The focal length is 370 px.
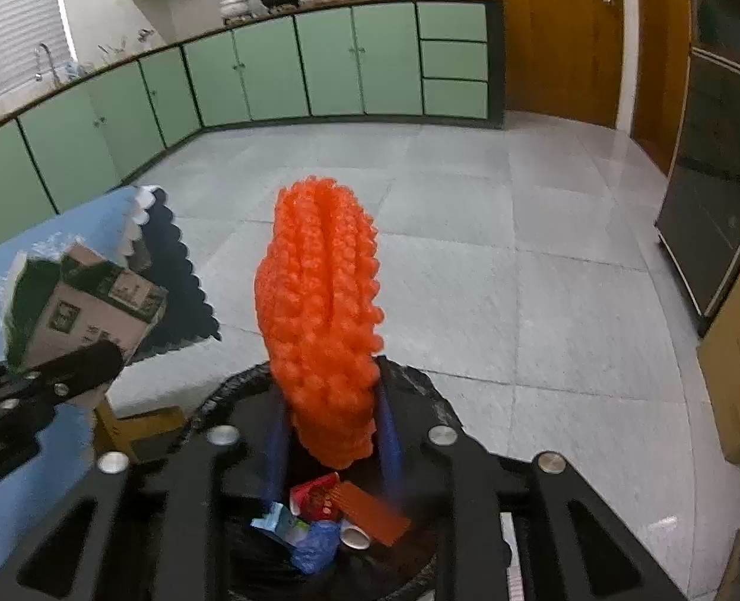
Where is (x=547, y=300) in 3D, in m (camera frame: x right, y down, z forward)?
(0.473, 0.005, 0.888)

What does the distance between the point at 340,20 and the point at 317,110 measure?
0.608 metres

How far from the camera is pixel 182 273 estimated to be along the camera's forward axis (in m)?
0.575

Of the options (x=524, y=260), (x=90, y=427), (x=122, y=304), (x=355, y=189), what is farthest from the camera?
(x=355, y=189)

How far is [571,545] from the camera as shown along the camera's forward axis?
4.6 cm

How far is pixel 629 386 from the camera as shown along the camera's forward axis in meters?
0.670

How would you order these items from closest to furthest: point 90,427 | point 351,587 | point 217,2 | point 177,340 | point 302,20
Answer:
point 90,427 < point 351,587 < point 177,340 < point 302,20 < point 217,2

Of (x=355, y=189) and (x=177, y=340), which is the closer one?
(x=177, y=340)

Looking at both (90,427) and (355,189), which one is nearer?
(90,427)

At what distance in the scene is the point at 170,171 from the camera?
1.819 meters

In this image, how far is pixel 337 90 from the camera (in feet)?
6.222

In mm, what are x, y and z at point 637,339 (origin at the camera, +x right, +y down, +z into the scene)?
(704, 111, 759)

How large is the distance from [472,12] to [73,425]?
2.085m

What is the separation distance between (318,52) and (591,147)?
165.9 centimetres

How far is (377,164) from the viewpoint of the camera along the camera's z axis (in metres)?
1.544

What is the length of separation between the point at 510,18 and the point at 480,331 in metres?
2.137

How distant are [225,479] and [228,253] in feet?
3.898

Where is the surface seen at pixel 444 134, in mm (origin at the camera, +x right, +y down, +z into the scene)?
(413, -876, 1774)

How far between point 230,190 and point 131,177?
36.45 inches

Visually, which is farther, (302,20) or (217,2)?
(217,2)

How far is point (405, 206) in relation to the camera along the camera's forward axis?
1261 millimetres

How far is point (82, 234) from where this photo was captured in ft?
1.109

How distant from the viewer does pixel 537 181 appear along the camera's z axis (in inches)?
53.22
